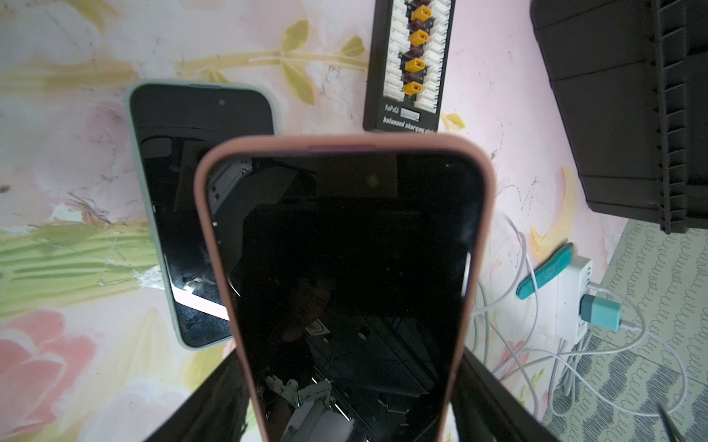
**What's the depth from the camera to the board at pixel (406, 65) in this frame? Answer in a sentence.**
The estimated depth of the board at pixel (406, 65) from the camera is 20 centimeters.

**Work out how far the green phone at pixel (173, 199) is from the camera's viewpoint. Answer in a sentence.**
The z-distance from the camera to the green phone at pixel (173, 199) is 14 centimeters.

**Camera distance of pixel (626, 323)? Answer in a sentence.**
The picture puts pixel (626, 323) at a depth of 39 centimeters.

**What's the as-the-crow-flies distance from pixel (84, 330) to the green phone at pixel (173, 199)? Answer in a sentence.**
The real-world distance between pixel (84, 330) and the green phone at pixel (173, 199) is approximately 8 centimeters.

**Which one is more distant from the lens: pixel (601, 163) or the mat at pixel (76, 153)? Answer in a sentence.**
Of pixel (601, 163) and the mat at pixel (76, 153), the one sitting further away is pixel (601, 163).

